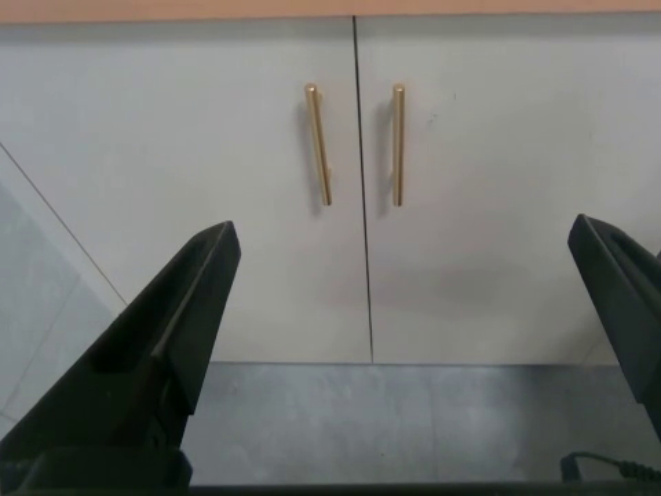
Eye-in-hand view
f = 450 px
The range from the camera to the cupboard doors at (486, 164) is 44.6 centimetres.
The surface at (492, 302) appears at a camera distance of 64.2 centimetres.
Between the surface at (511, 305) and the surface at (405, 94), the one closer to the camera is the surface at (405, 94).
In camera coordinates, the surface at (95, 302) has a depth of 72.8 centimetres.
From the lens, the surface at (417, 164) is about 45.4 centimetres away.
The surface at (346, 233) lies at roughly 54.2 centimetres from the camera.
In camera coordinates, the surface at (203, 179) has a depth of 49.3 centimetres.
